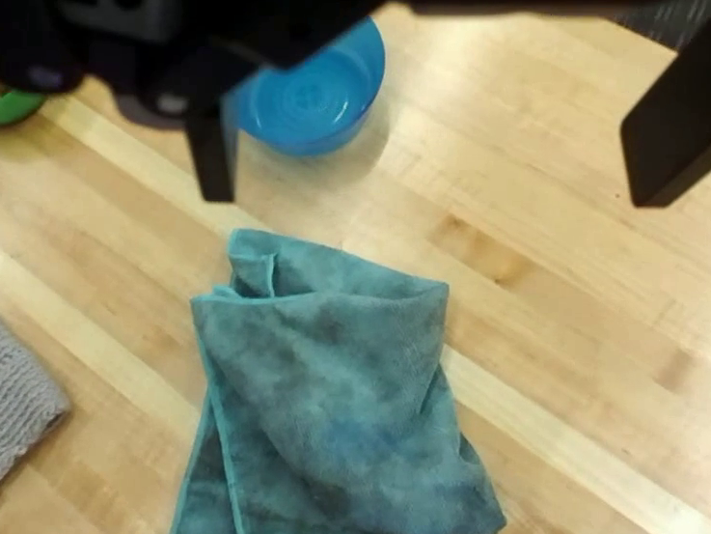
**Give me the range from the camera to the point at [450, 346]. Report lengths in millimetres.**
448

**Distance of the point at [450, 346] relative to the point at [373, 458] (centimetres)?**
9.1

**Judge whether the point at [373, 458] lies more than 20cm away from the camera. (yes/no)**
Yes

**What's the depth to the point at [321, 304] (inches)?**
16.2

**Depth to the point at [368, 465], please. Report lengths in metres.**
0.393

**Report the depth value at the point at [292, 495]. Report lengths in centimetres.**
41.4

